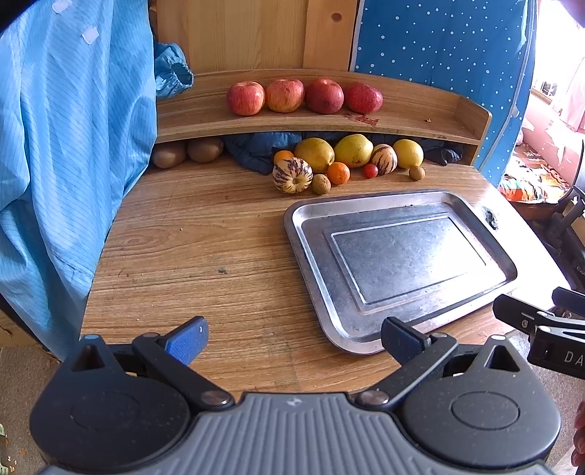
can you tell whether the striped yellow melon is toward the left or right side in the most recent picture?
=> right
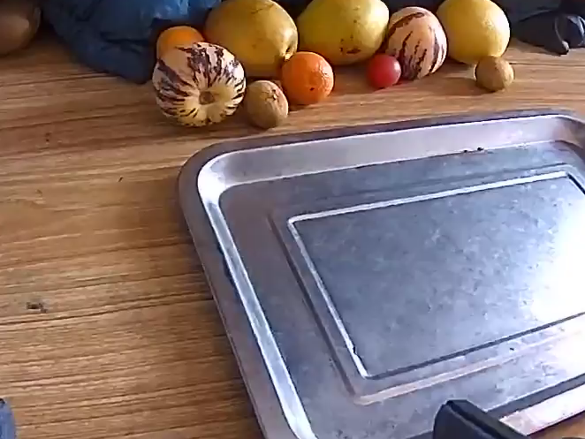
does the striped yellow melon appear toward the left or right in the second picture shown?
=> left
